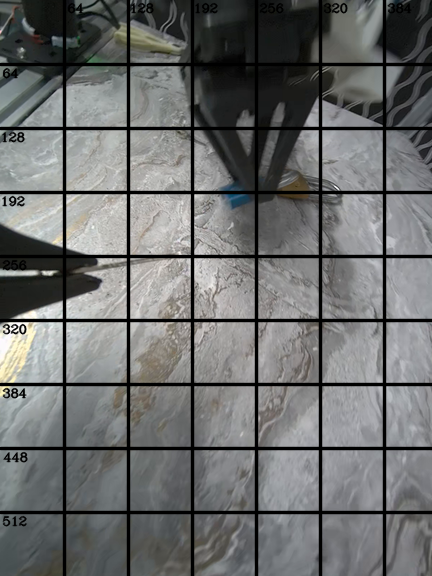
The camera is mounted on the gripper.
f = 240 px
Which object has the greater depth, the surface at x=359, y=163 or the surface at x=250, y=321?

The surface at x=359, y=163.

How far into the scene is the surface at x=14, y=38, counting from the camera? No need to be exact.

Around 12 inches.

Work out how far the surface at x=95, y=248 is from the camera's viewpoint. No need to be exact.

Close to 9 inches.

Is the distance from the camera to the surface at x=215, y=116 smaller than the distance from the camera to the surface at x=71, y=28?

Yes

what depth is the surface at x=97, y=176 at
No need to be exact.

Around 10 inches.

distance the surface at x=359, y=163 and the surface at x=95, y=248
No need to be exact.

19 inches

